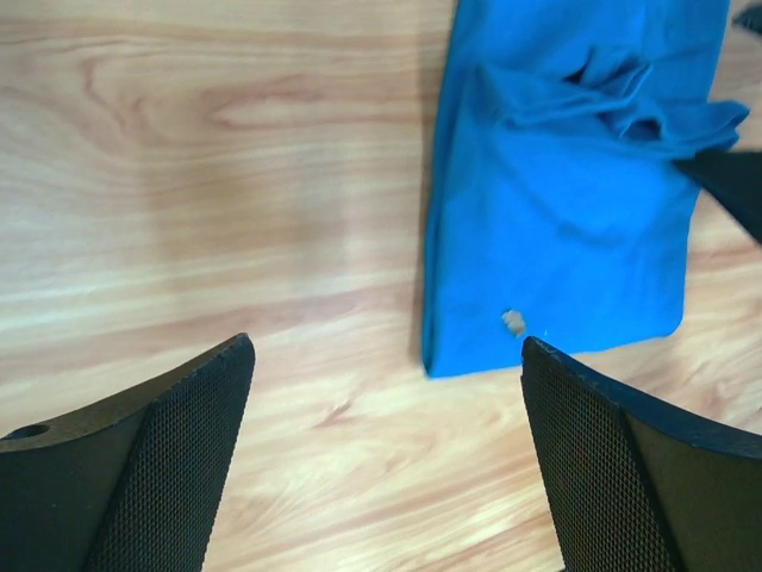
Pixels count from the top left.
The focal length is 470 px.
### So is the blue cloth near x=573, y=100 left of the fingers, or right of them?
Right

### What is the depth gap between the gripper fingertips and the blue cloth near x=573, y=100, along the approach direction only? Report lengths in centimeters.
Around 11.6 centimeters

